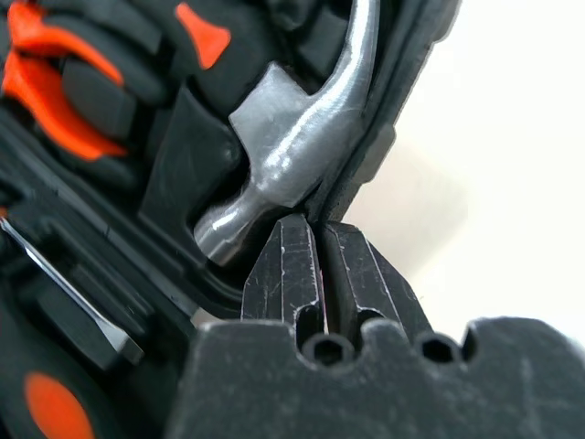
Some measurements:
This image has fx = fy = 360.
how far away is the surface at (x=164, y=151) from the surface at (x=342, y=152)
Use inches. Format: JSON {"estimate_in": 3}
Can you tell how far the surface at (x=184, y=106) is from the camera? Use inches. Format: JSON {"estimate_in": 5}
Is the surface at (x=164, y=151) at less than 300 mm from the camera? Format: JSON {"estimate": true}
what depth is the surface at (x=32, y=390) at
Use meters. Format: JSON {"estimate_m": 0.12}
